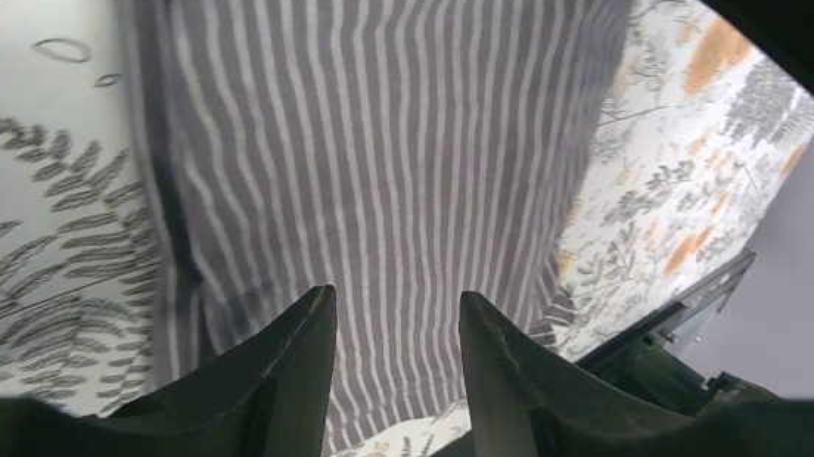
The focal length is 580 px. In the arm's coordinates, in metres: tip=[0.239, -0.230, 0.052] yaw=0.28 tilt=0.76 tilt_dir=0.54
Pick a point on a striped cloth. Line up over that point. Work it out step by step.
Striped cloth: pixel (375, 56)
Going straight down, the gripper lands at: (314, 235)
Offset right in the picture ≈ 0.023 m
Offset up in the picture ≈ 0.048 m
Picture right, in the arm's axes = (cos(yaw), sin(yaw)) = (cos(0.28), sin(0.28)) = (0.961, 0.276)
Picture up, in the arm's axes = (-sin(yaw), cos(yaw)) = (-0.276, 0.961)
Move = offset right × picture right + offset up × picture up = 0.023 × (0.961, 0.276) + 0.048 × (-0.276, 0.961) = (0.009, 0.052) m
Target = tip + move = (0.239, -0.230) + (0.009, 0.052) = (0.248, -0.178) m
Distance to move = √(0.009² + 0.052²) = 0.053 m
Lined up to begin with (within 0.02 m)? 0.053 ≥ 0.02, so no
